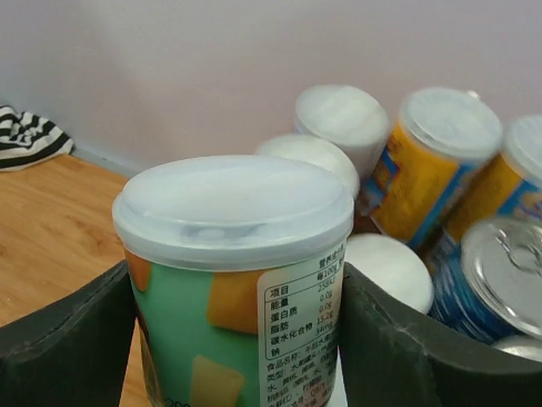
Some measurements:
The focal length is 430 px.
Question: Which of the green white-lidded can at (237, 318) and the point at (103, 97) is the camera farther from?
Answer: The point at (103, 97)

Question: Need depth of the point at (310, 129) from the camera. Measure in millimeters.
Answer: 293 mm

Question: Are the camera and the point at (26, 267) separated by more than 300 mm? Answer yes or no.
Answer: Yes

